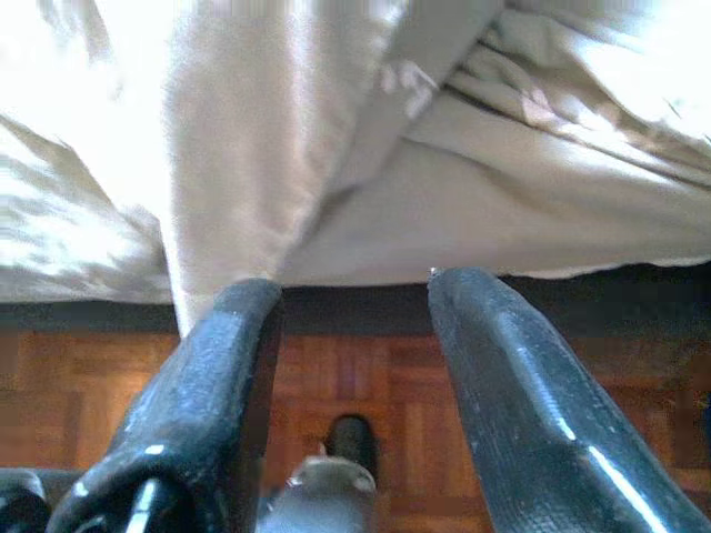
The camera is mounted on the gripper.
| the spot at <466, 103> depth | 19.4 centimetres |
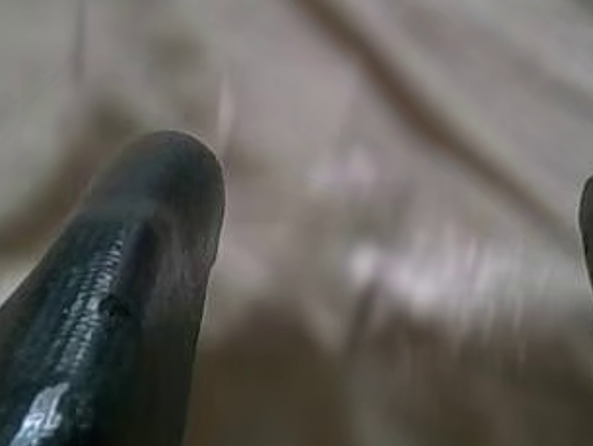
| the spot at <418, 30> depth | 28.1 centimetres |
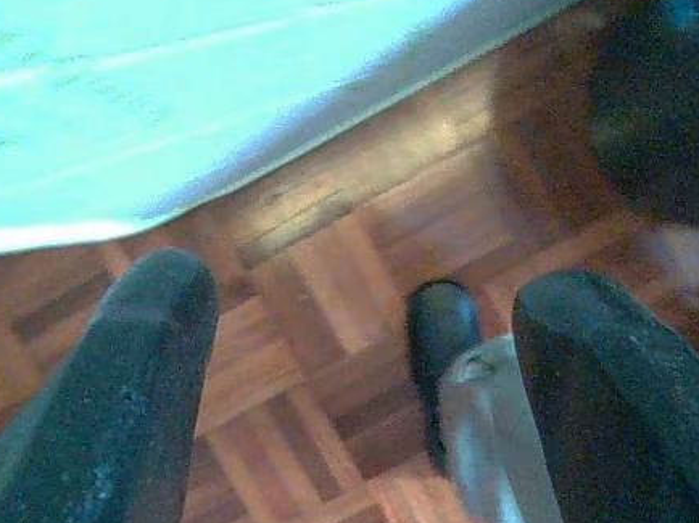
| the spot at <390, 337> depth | 63.7 centimetres |
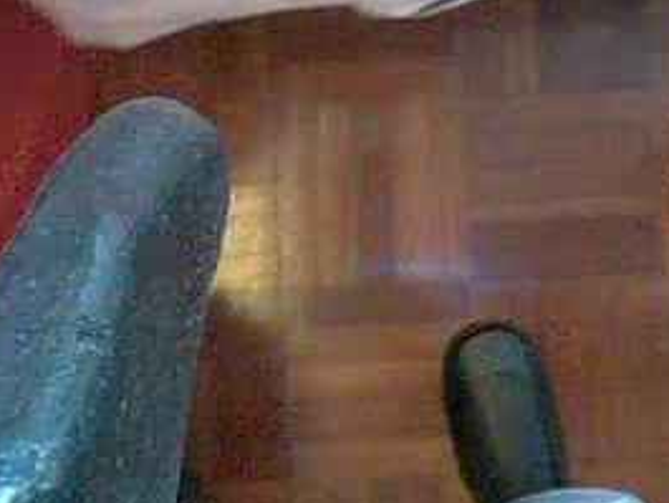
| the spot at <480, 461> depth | 66.7 centimetres |
